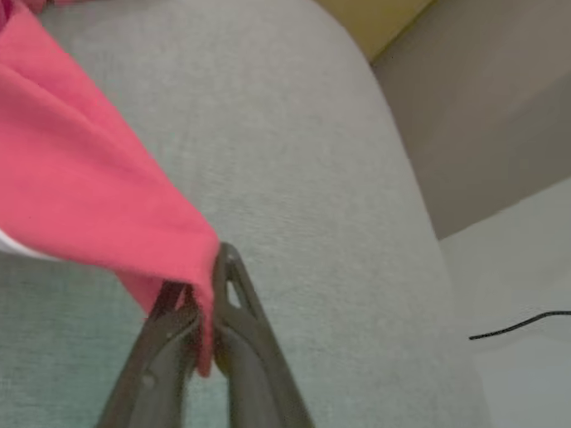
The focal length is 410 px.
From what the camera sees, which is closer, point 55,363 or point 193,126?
point 55,363

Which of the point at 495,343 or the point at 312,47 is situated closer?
the point at 312,47

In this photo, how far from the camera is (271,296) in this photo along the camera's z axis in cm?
20.3

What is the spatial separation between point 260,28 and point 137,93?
0.494 ft

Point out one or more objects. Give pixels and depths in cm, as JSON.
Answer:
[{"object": "garment", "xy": [2, 109], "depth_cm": 11.9}]

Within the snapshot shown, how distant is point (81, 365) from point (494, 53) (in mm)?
561

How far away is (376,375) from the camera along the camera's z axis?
226 millimetres

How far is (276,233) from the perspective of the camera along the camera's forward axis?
22.4cm

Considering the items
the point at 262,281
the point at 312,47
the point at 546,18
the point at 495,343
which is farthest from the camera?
the point at 495,343

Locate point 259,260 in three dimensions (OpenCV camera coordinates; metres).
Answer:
(-0.013, 0.024, 0.208)

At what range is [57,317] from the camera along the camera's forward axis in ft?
0.453

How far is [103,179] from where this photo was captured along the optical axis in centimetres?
12.5

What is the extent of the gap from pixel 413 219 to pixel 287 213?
13.4 centimetres

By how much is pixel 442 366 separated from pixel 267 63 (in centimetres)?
23.2

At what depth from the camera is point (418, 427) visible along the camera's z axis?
231mm

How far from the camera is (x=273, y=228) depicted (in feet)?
0.737

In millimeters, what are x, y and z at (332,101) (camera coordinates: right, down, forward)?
(36, -88, 338)

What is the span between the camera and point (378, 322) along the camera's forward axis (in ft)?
0.808
